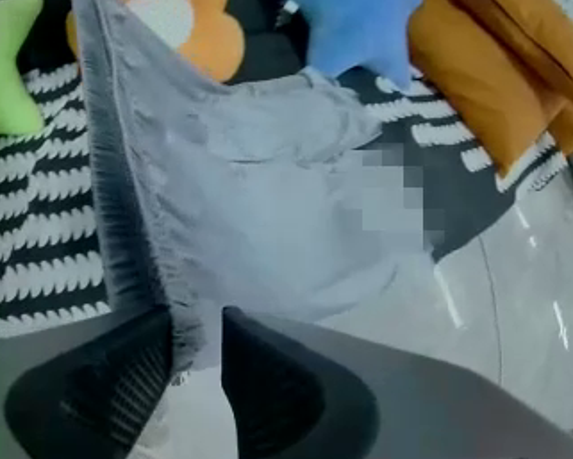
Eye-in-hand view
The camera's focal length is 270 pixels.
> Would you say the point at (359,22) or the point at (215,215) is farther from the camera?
The point at (359,22)
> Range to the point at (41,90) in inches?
Approximately 12.4in
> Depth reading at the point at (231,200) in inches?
Approximately 13.5in
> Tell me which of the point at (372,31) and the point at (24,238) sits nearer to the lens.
The point at (24,238)
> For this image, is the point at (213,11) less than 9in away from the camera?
No
